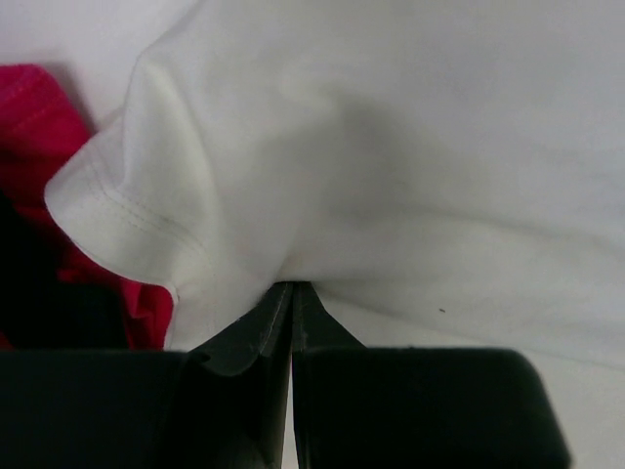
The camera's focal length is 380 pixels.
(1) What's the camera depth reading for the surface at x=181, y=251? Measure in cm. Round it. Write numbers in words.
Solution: fourteen centimetres
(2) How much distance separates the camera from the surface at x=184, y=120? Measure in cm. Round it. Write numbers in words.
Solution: twelve centimetres
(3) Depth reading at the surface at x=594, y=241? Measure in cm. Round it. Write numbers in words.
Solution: twelve centimetres
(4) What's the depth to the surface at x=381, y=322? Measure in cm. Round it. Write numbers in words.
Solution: fifteen centimetres
